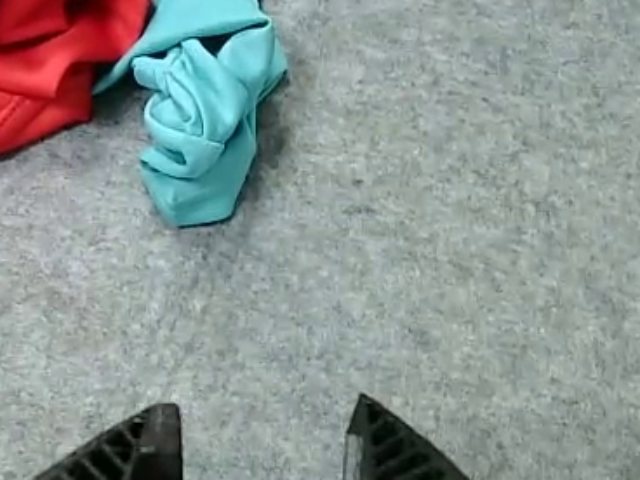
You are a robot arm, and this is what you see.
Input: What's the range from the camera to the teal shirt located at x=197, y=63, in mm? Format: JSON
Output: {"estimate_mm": 312}
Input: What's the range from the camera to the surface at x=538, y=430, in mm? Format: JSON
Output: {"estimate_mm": 294}
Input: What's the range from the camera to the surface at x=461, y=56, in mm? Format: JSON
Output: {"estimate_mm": 370}
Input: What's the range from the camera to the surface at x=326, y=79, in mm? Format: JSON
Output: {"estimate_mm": 361}
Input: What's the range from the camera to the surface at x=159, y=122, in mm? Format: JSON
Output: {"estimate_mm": 302}
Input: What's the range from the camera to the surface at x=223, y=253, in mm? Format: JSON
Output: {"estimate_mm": 319}
